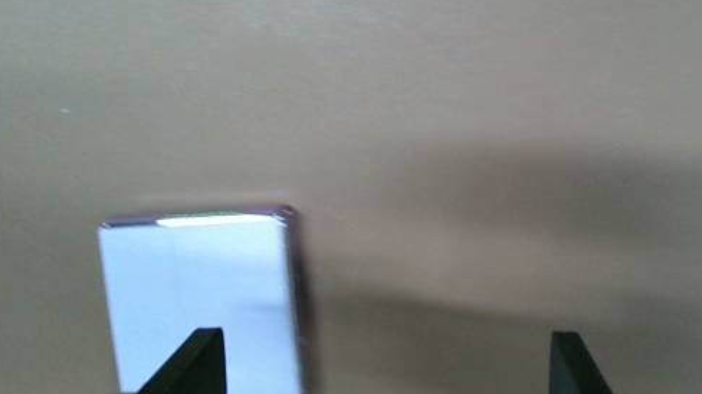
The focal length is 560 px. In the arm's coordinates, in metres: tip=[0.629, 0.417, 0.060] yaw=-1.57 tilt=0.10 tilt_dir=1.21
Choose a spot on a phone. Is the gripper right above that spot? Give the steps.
Phone: at (220, 269)
Where the gripper would land: (417, 277)
Error right in the picture ~ -0.075 m
Error up in the picture ~ 0.007 m
Picture right, in the arm's axes = (cos(yaw), sin(yaw)) = (cos(-1.57), sin(-1.57)) = (0.001, -1.000)
Picture up, in the arm's axes = (-sin(yaw), cos(yaw)) = (1.000, 0.001)
Move = error right * picture right + error up * picture up = -0.075 * (0.001, -1.000) + 0.007 * (1.000, 0.001) = (0.007, 0.075) m
New position = tip + move = (0.629, 0.417) + (0.007, 0.075) = (0.636, 0.492) m
Distance to move = sqrt(0.007**2 + 0.075**2) = 0.075 m
Lined up (within 0.02 m)? 0.075 >= 0.02, so no
